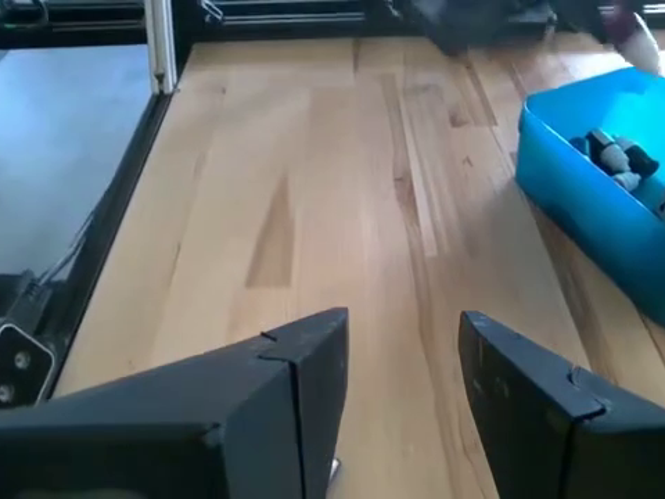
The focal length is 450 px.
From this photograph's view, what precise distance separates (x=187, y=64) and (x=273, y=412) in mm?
529

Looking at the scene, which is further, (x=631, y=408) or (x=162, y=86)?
(x=162, y=86)

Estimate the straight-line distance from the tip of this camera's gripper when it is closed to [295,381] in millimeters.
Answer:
49

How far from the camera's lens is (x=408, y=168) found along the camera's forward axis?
14.89 inches

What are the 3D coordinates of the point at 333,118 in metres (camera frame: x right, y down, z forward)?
(0.002, -0.124, 0.429)

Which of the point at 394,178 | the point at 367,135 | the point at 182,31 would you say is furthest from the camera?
the point at 182,31

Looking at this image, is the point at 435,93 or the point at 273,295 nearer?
the point at 273,295

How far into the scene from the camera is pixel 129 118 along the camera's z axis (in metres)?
0.45

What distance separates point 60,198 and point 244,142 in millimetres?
156

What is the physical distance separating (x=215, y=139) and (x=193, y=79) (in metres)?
0.11

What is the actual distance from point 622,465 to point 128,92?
0.53m

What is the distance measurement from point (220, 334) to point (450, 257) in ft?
0.54

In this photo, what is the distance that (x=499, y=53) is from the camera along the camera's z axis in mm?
493

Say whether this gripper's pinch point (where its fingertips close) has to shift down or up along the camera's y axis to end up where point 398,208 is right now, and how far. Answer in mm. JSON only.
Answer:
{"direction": "up", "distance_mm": 50}

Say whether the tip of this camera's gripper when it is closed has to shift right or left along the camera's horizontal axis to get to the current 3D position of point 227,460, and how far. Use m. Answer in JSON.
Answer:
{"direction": "left", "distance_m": 0.028}

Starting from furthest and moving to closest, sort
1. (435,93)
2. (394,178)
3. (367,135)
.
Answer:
1. (435,93)
2. (367,135)
3. (394,178)

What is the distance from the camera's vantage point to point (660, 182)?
1.135 feet

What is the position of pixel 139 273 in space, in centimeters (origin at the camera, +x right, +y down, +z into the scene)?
(-13.4, 1.7, 32.6)

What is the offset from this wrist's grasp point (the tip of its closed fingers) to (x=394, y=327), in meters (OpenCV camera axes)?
(0.020, 0.031, 0.175)

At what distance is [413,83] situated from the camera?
0.46 metres

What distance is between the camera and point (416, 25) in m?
0.52

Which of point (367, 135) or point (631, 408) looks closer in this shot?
point (631, 408)

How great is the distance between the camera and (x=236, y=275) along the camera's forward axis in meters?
0.32

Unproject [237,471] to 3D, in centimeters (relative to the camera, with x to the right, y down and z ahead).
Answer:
(-0.9, 2.0, 4.2)

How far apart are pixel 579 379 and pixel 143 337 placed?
0.28 m

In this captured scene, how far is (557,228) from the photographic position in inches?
12.81

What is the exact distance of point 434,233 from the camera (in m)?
0.33
